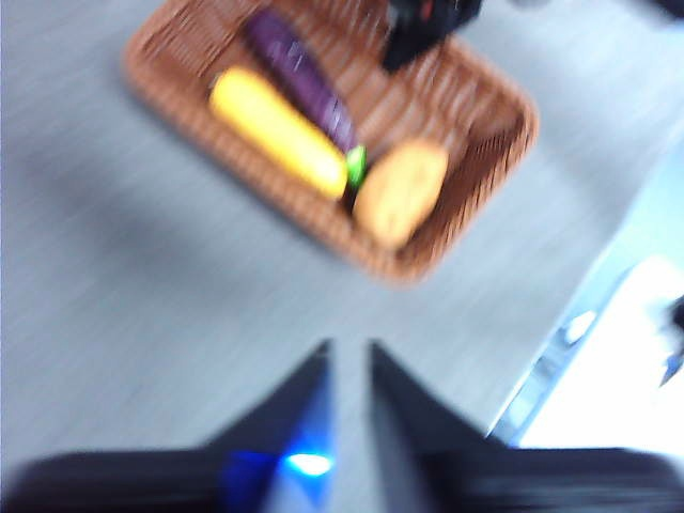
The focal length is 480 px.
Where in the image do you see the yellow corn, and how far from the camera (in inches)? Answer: [273, 128], 18 in
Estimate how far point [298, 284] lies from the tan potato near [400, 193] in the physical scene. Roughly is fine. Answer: 5 in
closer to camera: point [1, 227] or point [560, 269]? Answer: Point [1, 227]
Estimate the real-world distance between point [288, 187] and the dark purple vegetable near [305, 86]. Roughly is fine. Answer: 4 in
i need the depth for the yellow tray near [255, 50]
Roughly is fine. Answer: Yellow tray not found
